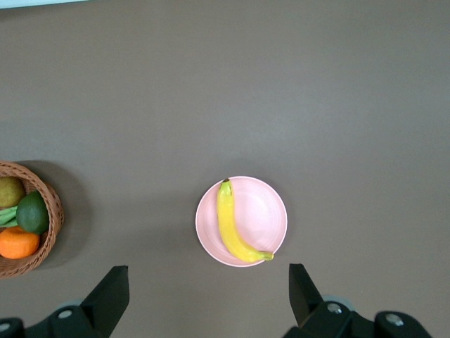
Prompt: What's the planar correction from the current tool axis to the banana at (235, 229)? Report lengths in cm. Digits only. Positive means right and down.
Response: [3.3, 11.3]

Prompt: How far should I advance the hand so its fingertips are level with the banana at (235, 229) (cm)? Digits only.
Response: 40.4

